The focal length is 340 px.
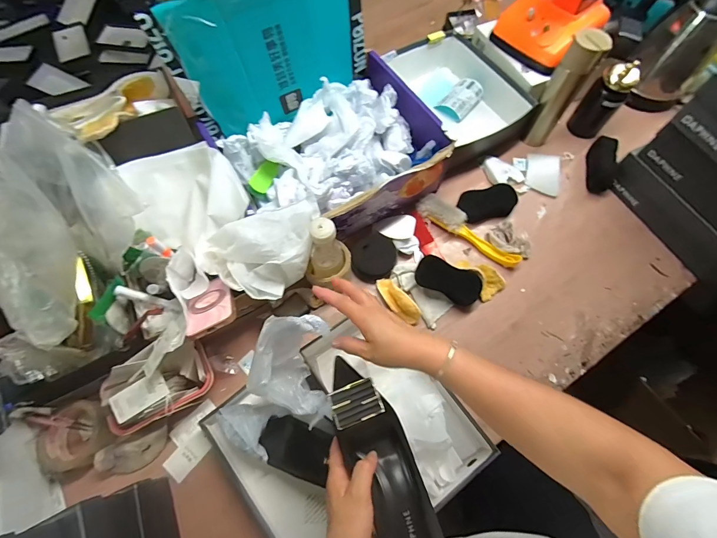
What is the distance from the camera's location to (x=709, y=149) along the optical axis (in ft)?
1.835

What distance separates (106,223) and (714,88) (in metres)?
0.956

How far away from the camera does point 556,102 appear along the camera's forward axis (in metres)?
0.721

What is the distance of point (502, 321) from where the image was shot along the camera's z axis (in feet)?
2.162

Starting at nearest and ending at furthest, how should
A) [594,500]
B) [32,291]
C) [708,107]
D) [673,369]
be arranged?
[594,500] → [32,291] → [708,107] → [673,369]

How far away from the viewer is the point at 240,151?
623mm

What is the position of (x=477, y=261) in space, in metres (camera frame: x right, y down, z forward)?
(0.242, -0.015, 0.697)

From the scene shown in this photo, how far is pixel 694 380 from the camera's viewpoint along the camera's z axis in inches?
44.02

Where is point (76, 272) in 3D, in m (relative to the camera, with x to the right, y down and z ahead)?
(-0.438, 0.005, 0.535)

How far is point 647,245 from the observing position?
2.367 ft

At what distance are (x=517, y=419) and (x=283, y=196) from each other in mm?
465

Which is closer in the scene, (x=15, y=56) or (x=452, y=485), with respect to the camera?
(x=452, y=485)

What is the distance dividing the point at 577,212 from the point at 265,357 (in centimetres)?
70.9

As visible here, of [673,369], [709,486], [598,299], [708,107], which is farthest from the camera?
[673,369]

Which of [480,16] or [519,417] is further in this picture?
[480,16]

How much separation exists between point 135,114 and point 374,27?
2.357ft

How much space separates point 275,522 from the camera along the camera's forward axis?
0.520 metres

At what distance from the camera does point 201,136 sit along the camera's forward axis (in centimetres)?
65.7

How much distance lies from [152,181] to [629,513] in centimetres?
75.4

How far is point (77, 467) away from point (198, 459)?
175 millimetres

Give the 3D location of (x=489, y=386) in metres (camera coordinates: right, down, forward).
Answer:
(0.138, 0.124, 0.363)

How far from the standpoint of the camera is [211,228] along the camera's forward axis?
581 millimetres

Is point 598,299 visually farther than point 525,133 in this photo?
No
